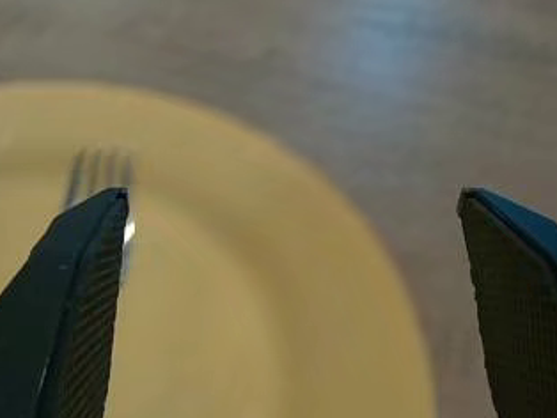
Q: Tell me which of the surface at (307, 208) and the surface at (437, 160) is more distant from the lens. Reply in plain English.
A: Of the two, the surface at (307, 208) and the surface at (437, 160), the farther is the surface at (437, 160).
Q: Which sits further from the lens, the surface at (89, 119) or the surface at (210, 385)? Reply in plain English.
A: Between the surface at (89, 119) and the surface at (210, 385), the one that lies farther from the camera is the surface at (89, 119).
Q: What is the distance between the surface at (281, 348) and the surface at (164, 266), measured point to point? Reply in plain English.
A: The vector from the surface at (281, 348) to the surface at (164, 266) has a length of 0.039 metres.
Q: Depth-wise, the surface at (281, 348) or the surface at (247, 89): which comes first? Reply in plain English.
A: Between the surface at (281, 348) and the surface at (247, 89), the one closer to the camera is the surface at (281, 348).
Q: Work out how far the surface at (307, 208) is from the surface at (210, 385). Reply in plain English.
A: Straight-line distance, the surface at (307, 208) to the surface at (210, 385): 0.056 metres.
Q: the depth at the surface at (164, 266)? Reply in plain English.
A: In this image, the depth of the surface at (164, 266) is roughly 0.200 metres.
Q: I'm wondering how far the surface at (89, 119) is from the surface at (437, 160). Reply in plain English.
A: The real-world distance between the surface at (437, 160) and the surface at (89, 119) is approximately 0.121 metres.
